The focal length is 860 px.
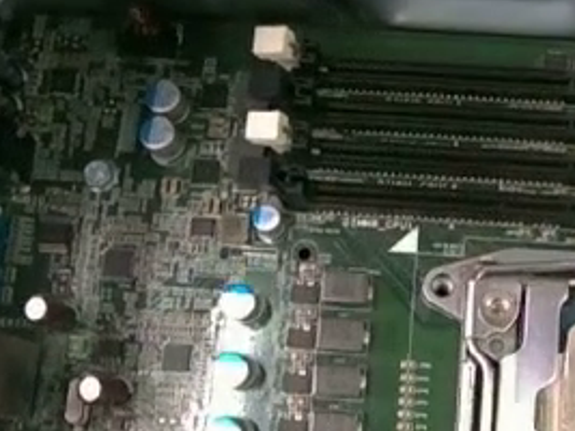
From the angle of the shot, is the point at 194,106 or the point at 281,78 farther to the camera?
the point at 194,106

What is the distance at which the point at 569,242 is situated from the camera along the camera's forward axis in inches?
7.42

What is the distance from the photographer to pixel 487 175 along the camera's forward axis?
19.5cm

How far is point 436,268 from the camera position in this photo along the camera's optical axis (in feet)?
0.63

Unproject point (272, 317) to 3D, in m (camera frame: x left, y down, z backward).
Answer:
(0.003, 0.023, -0.196)

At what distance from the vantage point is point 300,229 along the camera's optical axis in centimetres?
20.1

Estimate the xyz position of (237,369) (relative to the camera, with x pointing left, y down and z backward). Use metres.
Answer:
(0.010, 0.033, -0.186)

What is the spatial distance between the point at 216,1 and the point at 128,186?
1.91 inches

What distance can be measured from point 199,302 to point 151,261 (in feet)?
0.05

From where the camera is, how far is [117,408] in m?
0.20

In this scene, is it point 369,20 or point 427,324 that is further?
point 369,20

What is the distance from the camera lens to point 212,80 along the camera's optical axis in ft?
0.70

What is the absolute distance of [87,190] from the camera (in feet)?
0.70

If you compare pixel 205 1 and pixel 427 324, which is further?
pixel 205 1

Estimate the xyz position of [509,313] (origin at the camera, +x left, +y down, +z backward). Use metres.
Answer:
(-0.048, 0.021, -0.182)

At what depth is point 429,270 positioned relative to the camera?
0.19m

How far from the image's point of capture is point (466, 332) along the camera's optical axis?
7.23 inches

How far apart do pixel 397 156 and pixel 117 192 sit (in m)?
0.07

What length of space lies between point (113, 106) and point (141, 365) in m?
0.06

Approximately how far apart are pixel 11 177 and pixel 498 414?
0.12 meters

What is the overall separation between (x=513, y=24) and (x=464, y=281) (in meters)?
0.06
